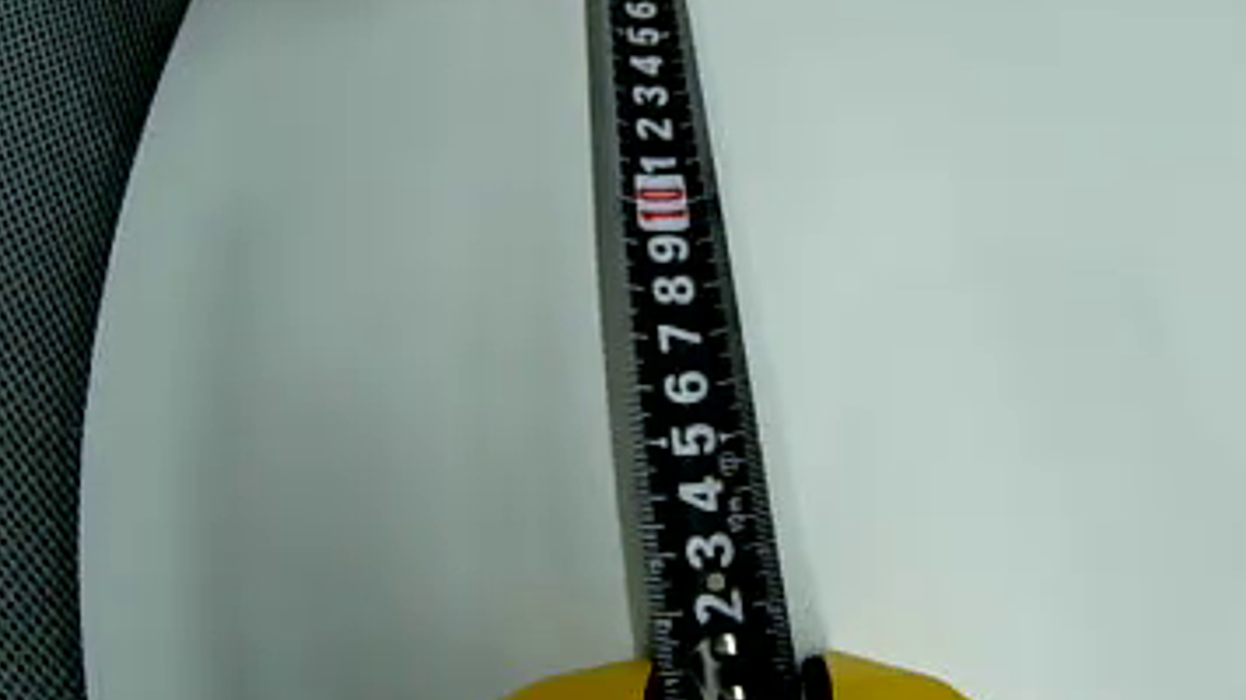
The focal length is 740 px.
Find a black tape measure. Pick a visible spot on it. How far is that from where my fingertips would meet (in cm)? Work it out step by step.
Where the fingertips would meet: pixel (754, 633), depth ≈ 12.5 cm
Black tape measure: pixel (694, 470), depth ≈ 11.9 cm
Ahead = object depth − fingertip depth = 11.9 − 12.5 = -0.6 cm
Right of the fingertips ≈ -1.0 cm
Down from the fingertips ≈ -3.3 cm
Distance = √(ahead² + right² + down²) = √((-0.6)² + (-1.0)² + (-3.3)²) = 3.5 cm
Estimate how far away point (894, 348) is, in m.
0.148
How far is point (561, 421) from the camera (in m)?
0.142
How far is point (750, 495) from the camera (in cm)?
11.8
